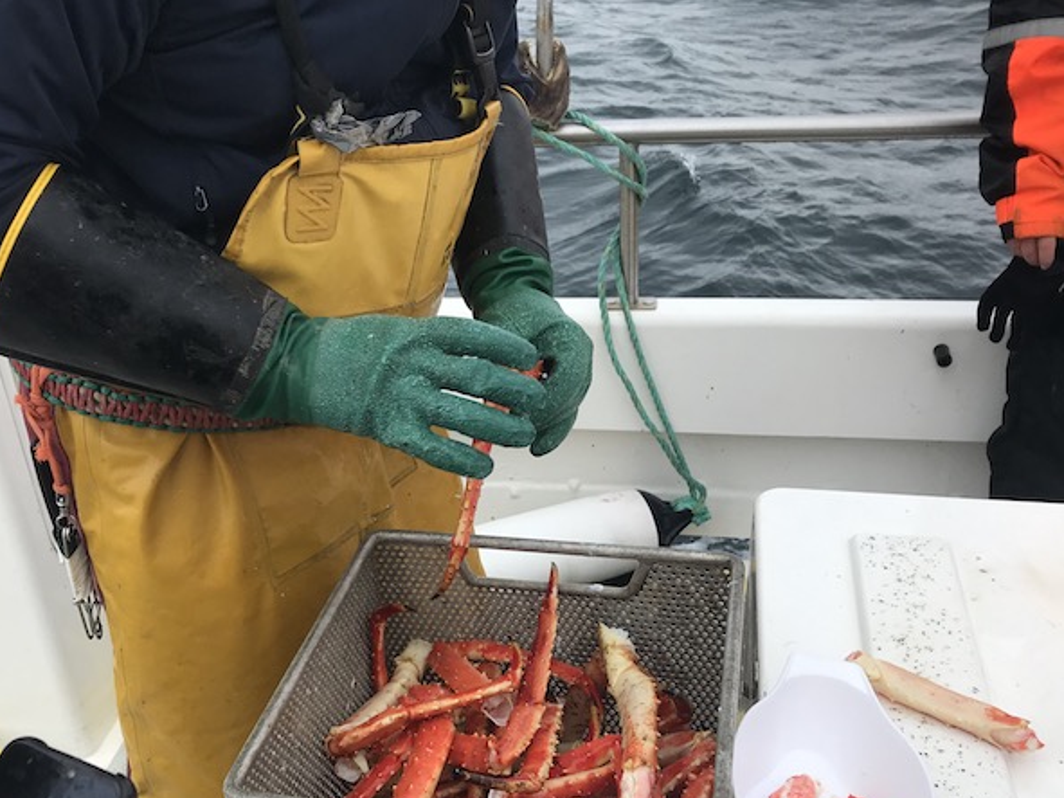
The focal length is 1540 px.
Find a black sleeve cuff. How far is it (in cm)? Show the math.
Pixel: (123, 298)
Edge pixels: (0, 247), (267, 352)
Span in pixels = √((267 − 0)² + (352 − 247)²) = 287 px
Physical span ≈ 22.1 cm
Distance from the camera = focal length × physical span / span in pixels = 1540 × 22.1 / 287 = 118.6 cm
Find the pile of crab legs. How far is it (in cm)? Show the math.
Pixel: (521, 746)
Edge pixels: (330, 735), (712, 761)
Span in pixels = √((712 − 330)² + (761 − 735)²) = 383 px
Physical span ≈ 29.3 cm
Distance from the camera = focal length × physical span / span in pixels = 1540 × 29.3 / 383 = 117.8 cm
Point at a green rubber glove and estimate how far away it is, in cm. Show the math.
Pixel: (404, 382)
Edge pixels: (263, 368), (541, 400)
Span in pixels = √((541 − 263)² + (400 − 368)²) = 280 px
Physical span ≈ 22.4 cm
Distance from the camera = focal length × physical span / span in pixels = 1540 × 22.4 / 280 = 123.2 cm
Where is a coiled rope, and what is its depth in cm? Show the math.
Pixel: (620, 287)
Edge pixels: (580, 110), (695, 521)
Span in pixels = √((695 − 580)² + (521 − 110)²) = 427 px
Physical span ≈ 68.3 cm
Distance from the camera = focal length × physical span / span in pixels = 1540 × 68.3 / 427 = 246.3 cm
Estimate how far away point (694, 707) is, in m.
1.280
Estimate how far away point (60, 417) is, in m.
1.408
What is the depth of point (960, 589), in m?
1.349
